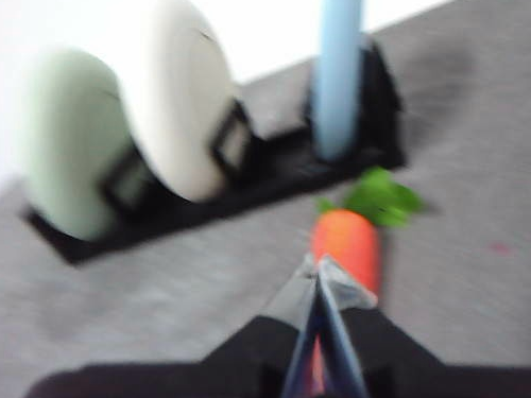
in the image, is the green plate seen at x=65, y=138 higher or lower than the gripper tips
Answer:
The green plate seen at x=65, y=138 is higher in the image.
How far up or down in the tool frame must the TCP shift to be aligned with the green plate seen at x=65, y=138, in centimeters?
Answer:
For the arm to point straight at the green plate seen at x=65, y=138, its up/down shift in the gripper's frame is 5.2 centimeters down.
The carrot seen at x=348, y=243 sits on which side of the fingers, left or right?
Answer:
From what I can see, right.
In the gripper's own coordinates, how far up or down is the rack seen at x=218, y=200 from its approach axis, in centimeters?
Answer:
The up/down move of the end effector in its own frame that lines it up with the rack seen at x=218, y=200 is 11.5 centimeters down.
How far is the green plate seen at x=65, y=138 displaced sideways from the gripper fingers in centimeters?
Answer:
Roughly 22.9 centimeters left.
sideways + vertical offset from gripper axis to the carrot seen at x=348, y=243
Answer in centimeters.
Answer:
The alignment correction needed for the carrot seen at x=348, y=243 in the gripper's frame is 2.0 centimeters right and 8.2 centimeters down.
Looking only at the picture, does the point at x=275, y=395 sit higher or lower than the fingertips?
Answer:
In the picture, the point at x=275, y=395 appears lower than the fingertips.
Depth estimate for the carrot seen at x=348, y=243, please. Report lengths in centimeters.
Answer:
The camera is 31.6 centimeters from the carrot seen at x=348, y=243.
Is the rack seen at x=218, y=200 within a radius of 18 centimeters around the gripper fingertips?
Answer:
No.
